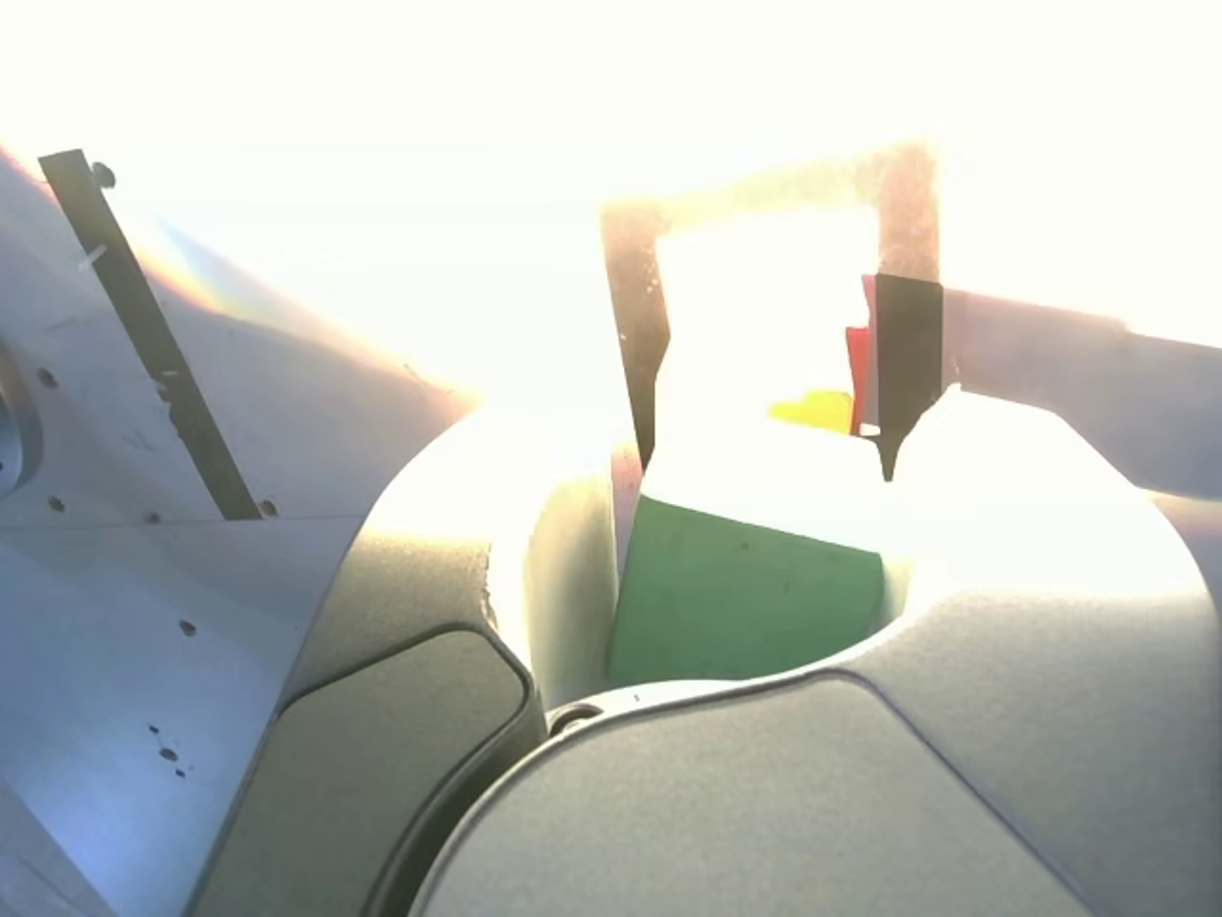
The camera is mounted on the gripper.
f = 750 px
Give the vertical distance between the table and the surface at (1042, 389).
About 0 millimeters.
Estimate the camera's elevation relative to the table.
About 223 millimeters.
